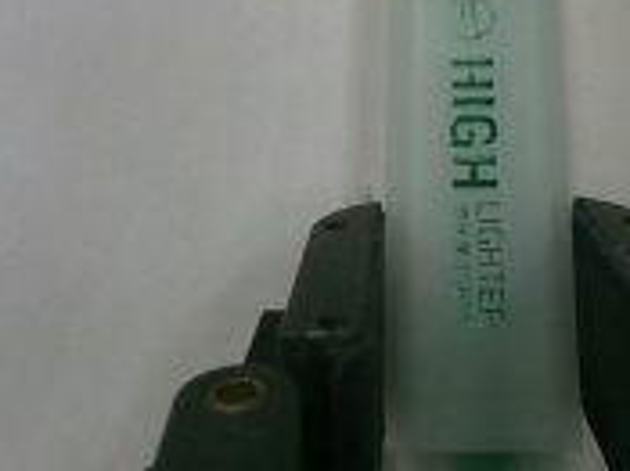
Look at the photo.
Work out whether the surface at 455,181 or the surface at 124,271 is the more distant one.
The surface at 124,271.

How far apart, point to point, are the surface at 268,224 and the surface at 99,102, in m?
0.033 m.

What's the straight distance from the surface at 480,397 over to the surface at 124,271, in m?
0.059 m.

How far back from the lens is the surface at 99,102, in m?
0.125 m.

